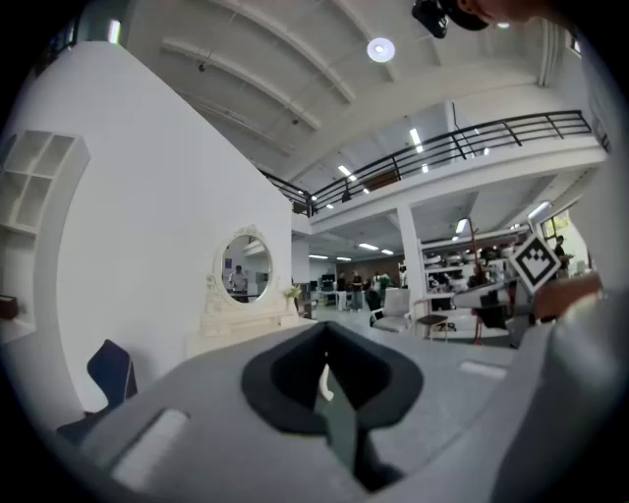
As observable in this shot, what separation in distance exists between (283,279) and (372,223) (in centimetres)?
320.9

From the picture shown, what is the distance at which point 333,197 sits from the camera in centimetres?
384.3

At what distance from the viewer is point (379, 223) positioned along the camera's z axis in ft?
12.80

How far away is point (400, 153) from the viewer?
2.64 meters

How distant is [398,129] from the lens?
11.731 ft

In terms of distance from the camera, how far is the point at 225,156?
1130 millimetres

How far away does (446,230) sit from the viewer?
400.6cm

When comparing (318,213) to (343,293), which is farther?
(343,293)

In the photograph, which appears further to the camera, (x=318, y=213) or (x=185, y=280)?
(x=318, y=213)

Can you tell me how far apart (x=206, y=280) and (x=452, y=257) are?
3.35 metres

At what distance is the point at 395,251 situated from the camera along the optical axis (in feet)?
19.85

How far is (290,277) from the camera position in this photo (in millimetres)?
1534

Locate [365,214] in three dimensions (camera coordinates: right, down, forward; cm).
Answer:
(94.6, -72.7, 300.5)

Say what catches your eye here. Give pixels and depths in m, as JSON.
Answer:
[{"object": "dressing table", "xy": [241, 329], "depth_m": 0.983}]

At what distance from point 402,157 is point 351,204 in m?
1.66

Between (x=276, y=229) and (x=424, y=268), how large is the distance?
94.93 inches

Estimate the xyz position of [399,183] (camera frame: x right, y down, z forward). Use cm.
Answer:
(149.0, -124.2, 246.6)

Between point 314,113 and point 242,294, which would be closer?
point 242,294
